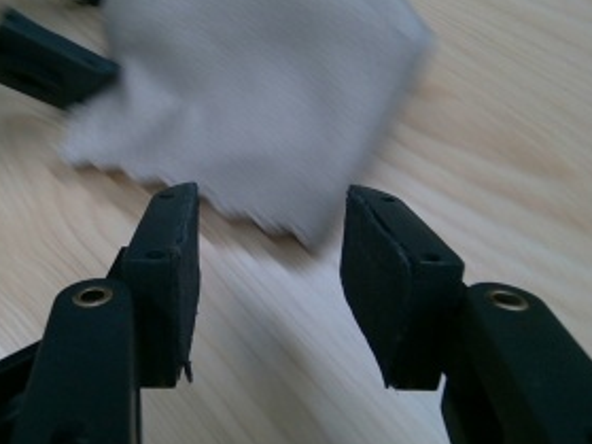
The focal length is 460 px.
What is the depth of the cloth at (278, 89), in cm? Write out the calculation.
True size: about 9.8 cm
Endpoints: (107, 30), (384, 126)
Size in pixels = sqrt((384 - 107)^2 + (126 - 30)^2) = 293 px
Distance = focal length * true size / size in pixels = 460 * 9.8 / 293 = 15.4 cm
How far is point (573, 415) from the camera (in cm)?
4.9
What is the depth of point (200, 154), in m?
0.15
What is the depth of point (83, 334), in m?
0.06
